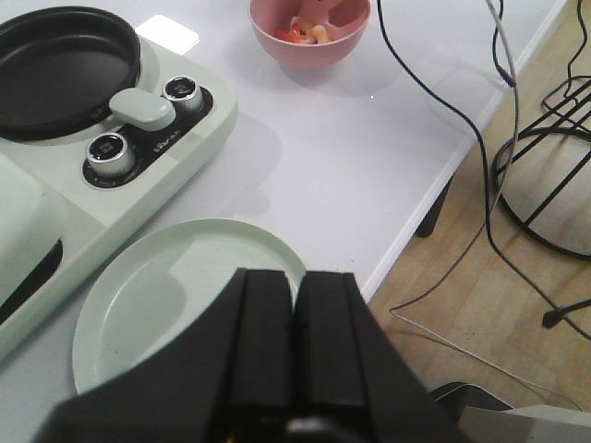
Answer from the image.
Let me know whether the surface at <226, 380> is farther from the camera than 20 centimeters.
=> No.
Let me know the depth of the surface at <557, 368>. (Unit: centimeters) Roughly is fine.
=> 111
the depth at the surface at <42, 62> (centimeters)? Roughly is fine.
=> 46
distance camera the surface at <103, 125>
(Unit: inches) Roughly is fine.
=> 16
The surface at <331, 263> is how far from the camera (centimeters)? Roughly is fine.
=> 39
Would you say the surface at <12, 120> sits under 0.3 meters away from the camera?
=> No.
